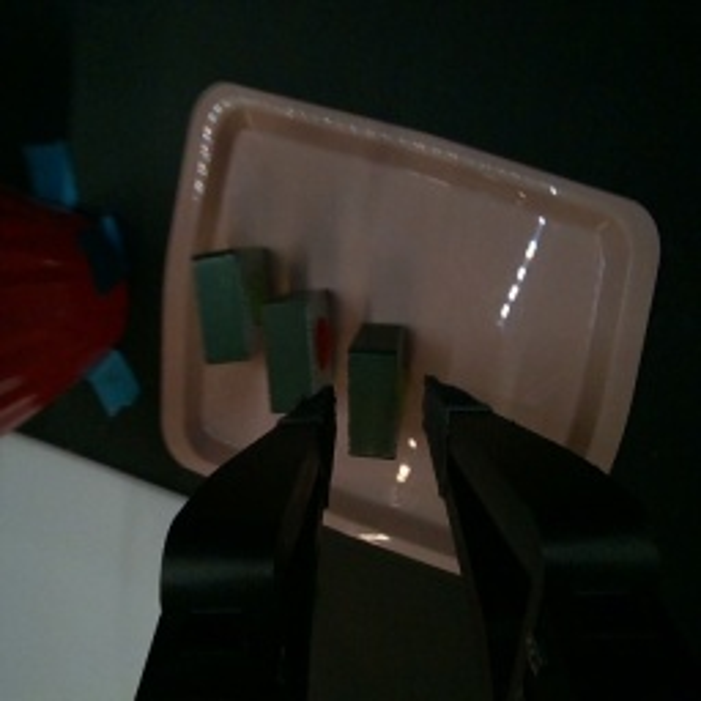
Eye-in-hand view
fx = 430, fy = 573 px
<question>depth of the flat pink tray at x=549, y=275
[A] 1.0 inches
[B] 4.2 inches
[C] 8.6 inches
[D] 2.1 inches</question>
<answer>[C]</answer>
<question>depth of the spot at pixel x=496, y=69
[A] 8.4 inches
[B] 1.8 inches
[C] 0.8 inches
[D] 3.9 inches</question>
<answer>[A]</answer>
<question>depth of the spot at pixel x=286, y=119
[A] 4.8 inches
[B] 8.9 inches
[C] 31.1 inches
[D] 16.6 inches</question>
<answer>[B]</answer>
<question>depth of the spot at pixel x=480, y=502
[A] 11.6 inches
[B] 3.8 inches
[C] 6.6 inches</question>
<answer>[B]</answer>
